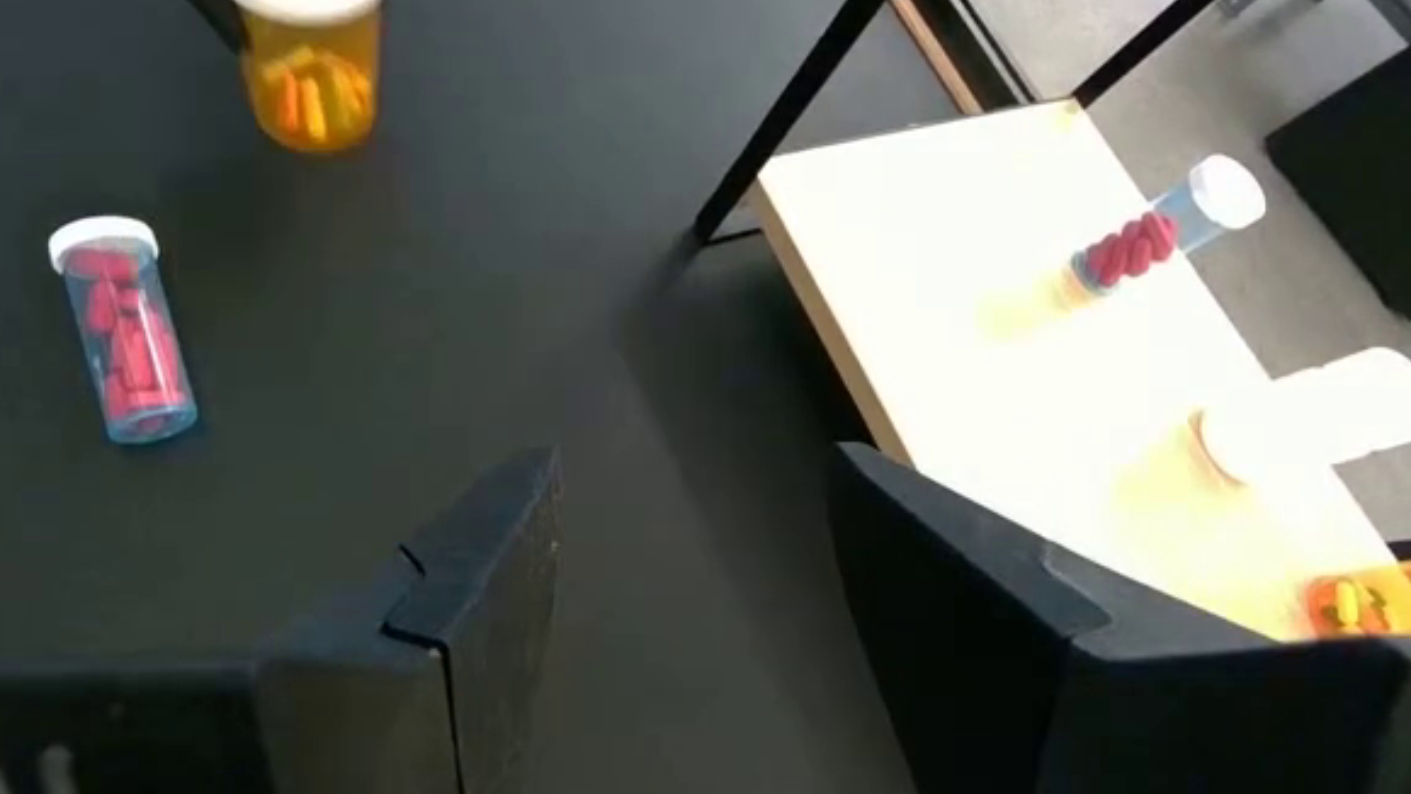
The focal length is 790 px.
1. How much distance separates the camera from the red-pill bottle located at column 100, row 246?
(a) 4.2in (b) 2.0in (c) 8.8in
c
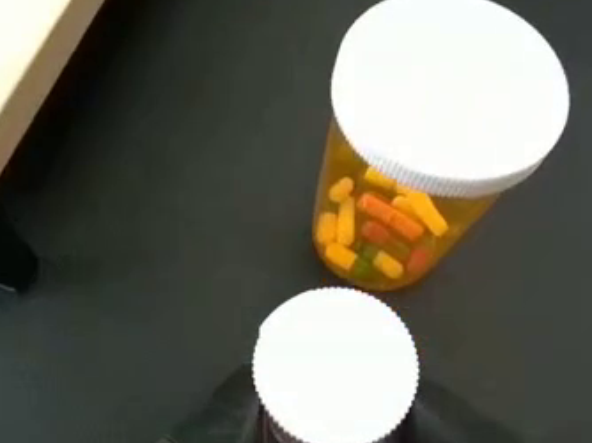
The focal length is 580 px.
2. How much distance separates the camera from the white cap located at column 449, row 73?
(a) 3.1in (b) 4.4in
b
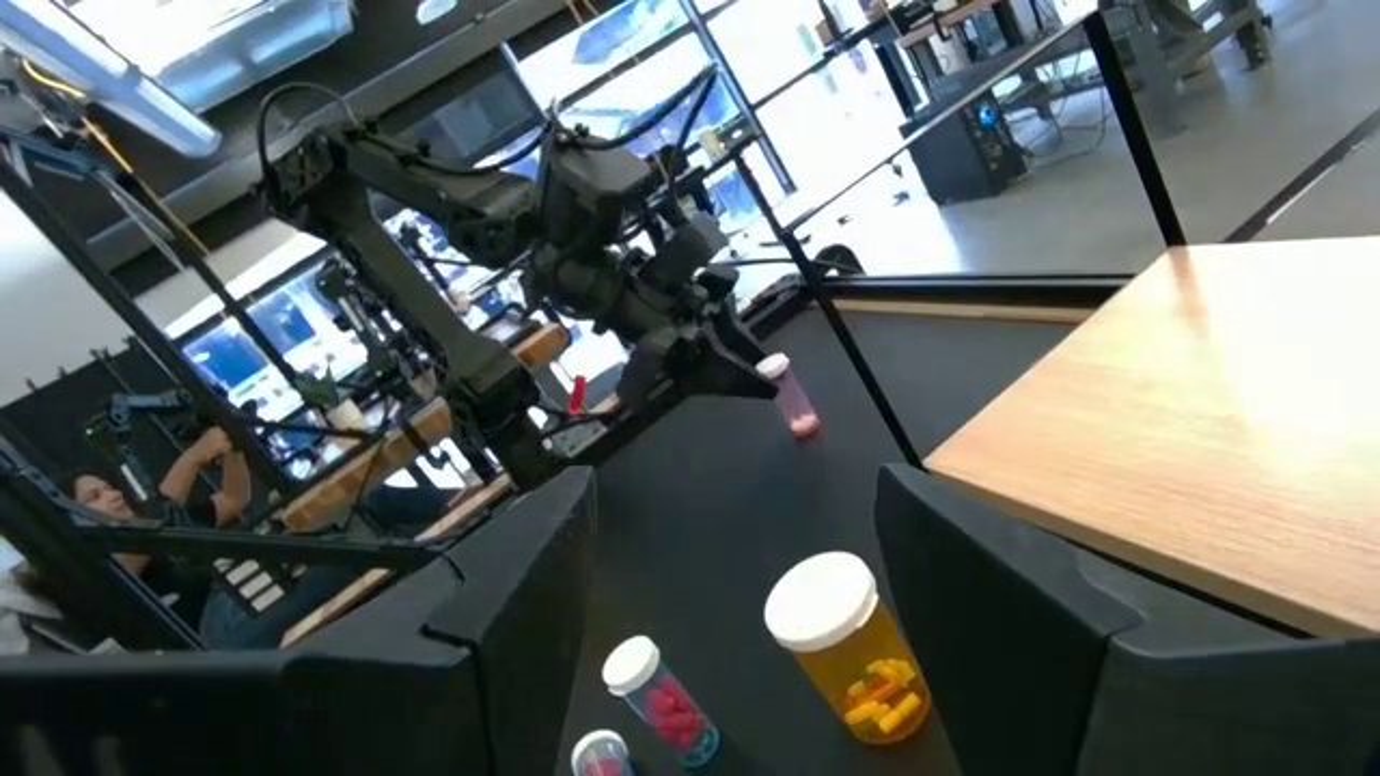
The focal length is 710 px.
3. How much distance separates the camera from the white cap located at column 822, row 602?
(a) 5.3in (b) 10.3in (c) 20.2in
b
